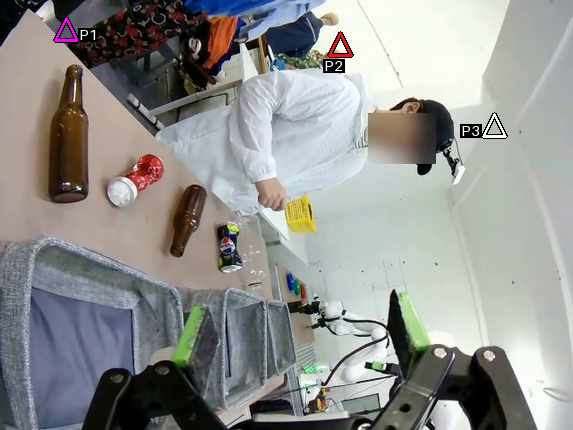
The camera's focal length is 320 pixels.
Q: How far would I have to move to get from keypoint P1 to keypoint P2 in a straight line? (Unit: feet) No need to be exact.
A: 13 ft.
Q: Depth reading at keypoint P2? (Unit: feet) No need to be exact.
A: 14 ft.
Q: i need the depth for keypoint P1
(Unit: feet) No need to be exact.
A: 4 ft.
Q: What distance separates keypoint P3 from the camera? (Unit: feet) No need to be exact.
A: 7 ft.
